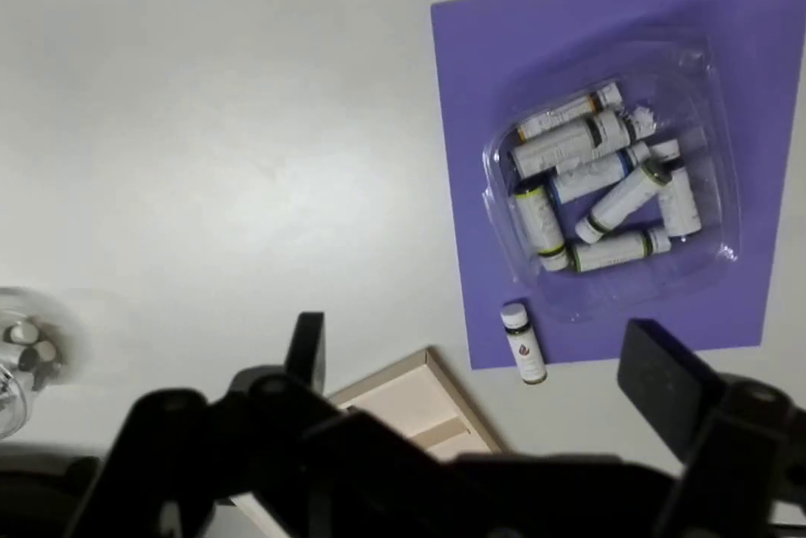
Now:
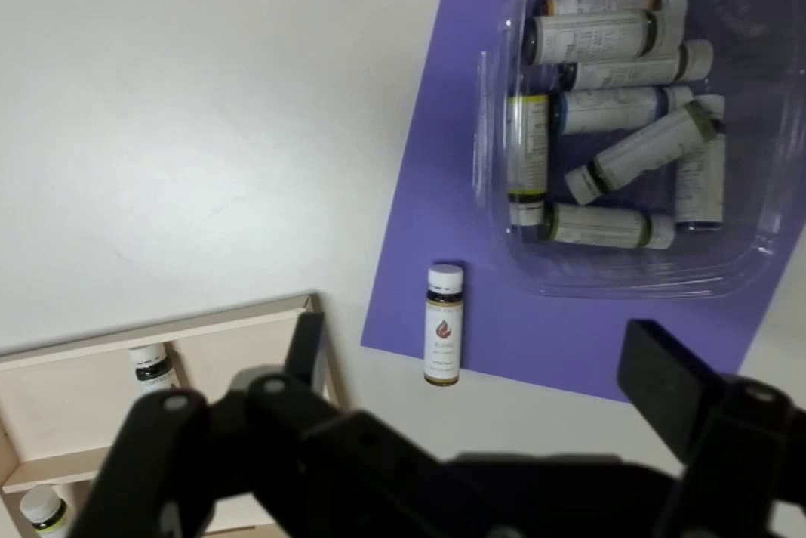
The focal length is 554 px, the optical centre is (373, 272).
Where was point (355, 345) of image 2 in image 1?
[469, 371]
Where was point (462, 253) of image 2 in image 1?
[521, 293]
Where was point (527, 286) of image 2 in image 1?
[576, 299]
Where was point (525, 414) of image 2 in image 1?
[608, 381]
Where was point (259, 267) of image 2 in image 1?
[387, 343]
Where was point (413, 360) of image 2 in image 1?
[512, 371]
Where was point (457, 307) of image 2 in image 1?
[529, 333]
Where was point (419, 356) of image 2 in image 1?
[515, 367]
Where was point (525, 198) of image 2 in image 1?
[549, 254]
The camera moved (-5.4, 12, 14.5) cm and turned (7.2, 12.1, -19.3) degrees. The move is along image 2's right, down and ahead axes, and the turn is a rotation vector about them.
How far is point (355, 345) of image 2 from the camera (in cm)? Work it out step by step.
In image 1: (469, 371)
Lens distortion: small
With the camera's turn undone = (469, 371) rotated by (-7.2, -12.1, 19.3) degrees = (303, 450)
Shift in y = 450 - 345 = 105 px
Pixels from centre = 450 - 272 = 178 px
Depth = (focal length * move down - pixels from centre * move ahead) / shift = (554 * 12 - 178 * 14.5) / 105 = (6648 - 2581) / 105 = 4067 / 105 = 38.7 cm
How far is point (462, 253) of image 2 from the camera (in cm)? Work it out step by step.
In image 1: (521, 293)
Lens distortion: small
With the camera's turn undone = (521, 293) rotated by (-7.2, -12.1, 19.3) degrees = (378, 389)
Shift in y = 389 - 253 = 136 px
Pixels from centre = 389 - 272 = 117 px
Depth = (focal length * move down - pixels from centre * move ahead) / shift = (554 * 12 - 117 * 14.5) / 136 = (6648 - 1696.5) / 136 = 4951.5 / 136 = 36.4 cm
